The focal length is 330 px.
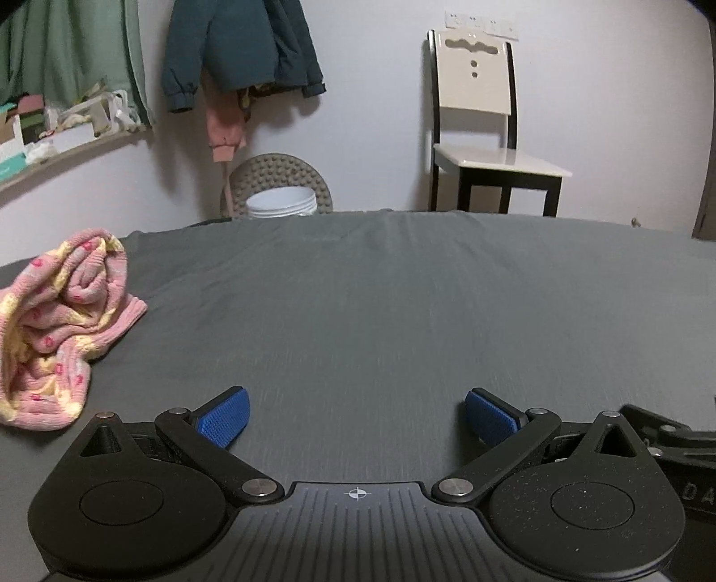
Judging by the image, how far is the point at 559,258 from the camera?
28.4cm

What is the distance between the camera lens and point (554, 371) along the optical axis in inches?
7.06

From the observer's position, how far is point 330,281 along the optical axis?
0.868 feet

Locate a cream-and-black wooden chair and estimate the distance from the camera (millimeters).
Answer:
(479, 121), 1208 millimeters

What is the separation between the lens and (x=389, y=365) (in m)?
0.194

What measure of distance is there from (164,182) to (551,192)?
1390 millimetres

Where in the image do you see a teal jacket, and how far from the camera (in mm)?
(242, 45), 739 mm

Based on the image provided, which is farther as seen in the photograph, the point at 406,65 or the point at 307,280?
the point at 406,65

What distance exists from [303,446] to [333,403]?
29 millimetres

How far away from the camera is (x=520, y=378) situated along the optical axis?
17.8 centimetres

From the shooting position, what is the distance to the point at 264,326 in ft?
0.739

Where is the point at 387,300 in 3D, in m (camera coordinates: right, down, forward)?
(0.023, -0.011, 0.243)

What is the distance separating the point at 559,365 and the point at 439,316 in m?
0.088

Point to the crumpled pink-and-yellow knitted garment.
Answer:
(58, 331)

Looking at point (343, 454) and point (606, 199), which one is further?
point (606, 199)

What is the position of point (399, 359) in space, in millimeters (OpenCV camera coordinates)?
(26, 25, 197)

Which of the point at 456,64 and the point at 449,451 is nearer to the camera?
the point at 449,451

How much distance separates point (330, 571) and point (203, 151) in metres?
1.546

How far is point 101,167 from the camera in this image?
2.280ft

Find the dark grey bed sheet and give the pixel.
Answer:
(381, 314)

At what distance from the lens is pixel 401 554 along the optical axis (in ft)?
0.153
